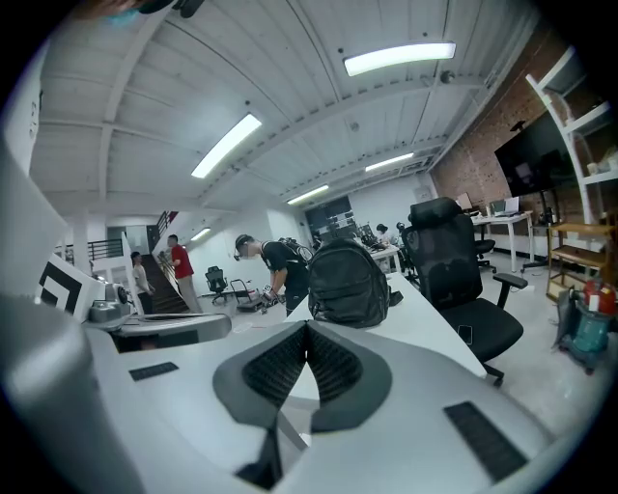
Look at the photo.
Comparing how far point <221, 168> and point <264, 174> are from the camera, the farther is point <264, 174>.
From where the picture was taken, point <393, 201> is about 4.2m away.
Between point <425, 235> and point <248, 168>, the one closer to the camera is point <425, 235>.
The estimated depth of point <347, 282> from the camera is 0.5m.
